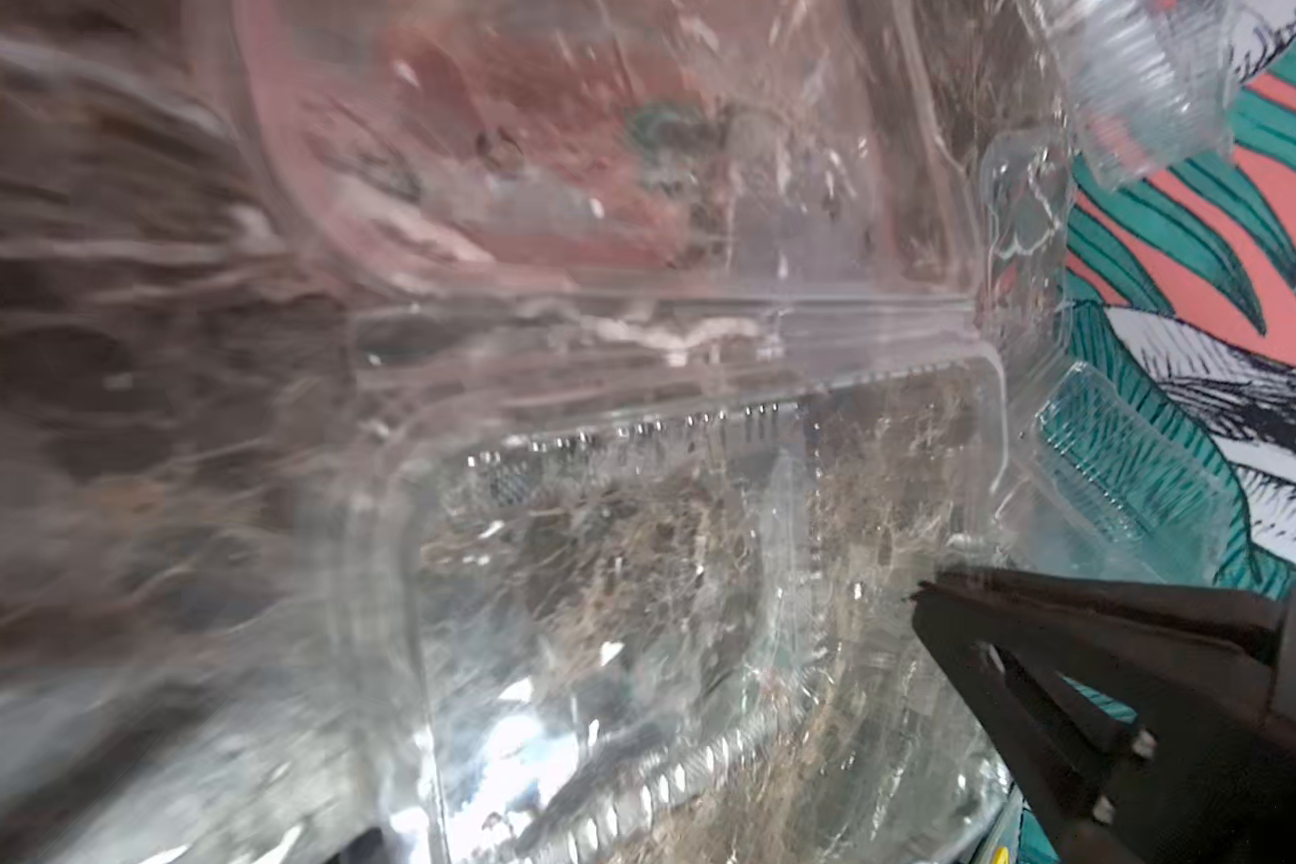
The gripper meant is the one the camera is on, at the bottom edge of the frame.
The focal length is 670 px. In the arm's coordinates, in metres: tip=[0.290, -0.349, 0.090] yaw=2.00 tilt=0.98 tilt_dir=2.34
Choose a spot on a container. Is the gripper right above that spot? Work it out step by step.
Container: pixel (536, 96)
Spot straight below the gripper: (433, 704)
Gap right in the picture: about 0.031 m
Gap up in the picture: about 0.113 m
Picture right, in the arm's axes = (cos(yaw), sin(yaw)) = (cos(2.00), sin(2.00)) = (-0.416, 0.909)
Picture up, in the arm's axes = (-sin(yaw), cos(yaw)) = (-0.909, -0.416)
Move = gap right * picture right + gap up * picture up = 0.031 * (-0.416, 0.909) + 0.113 * (-0.909, -0.416) = (-0.116, -0.019) m
Goal = tip + move = (0.290, -0.349) + (-0.116, -0.019) = (0.174, -0.368) m
Length of the move = sqrt((-0.116)^2 + (-0.019)^2) = 0.118 m
Lined up (within 0.02 m)? 0.118 >= 0.02, so no
